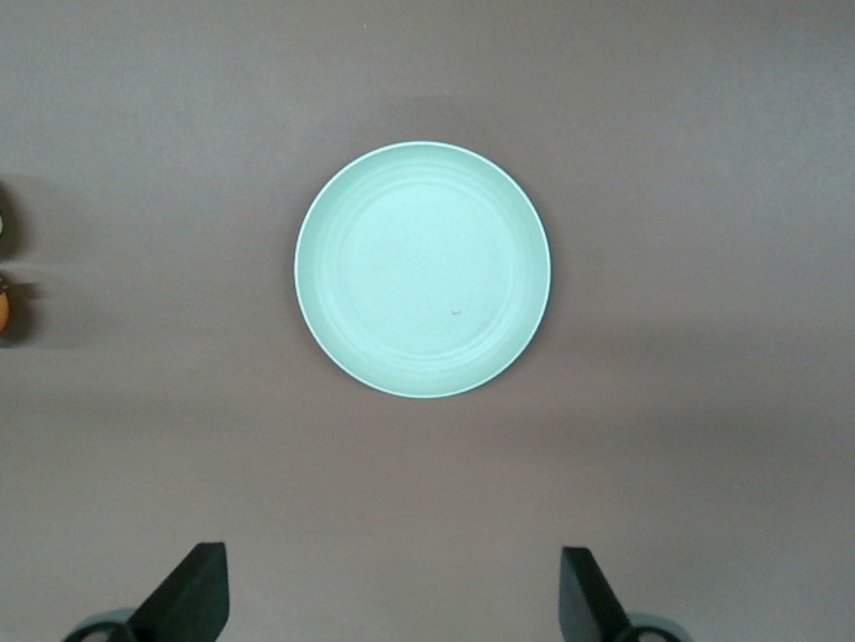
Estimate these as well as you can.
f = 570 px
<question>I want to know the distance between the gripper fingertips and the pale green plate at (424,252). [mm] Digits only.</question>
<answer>381</answer>
